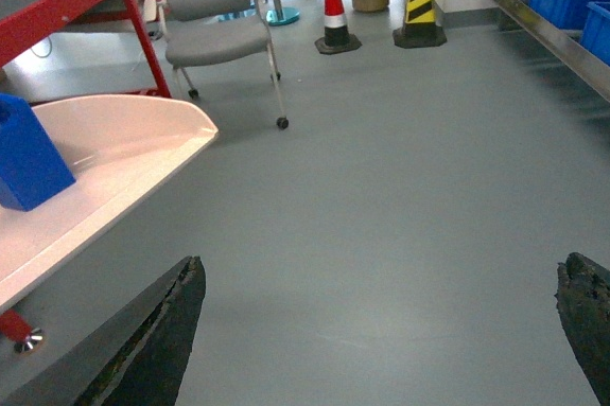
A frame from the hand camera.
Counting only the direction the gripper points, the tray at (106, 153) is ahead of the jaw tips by 0.257 m.
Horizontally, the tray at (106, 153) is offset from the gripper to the left.
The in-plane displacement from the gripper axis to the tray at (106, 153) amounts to 0.222 m to the left and 0.116 m down.
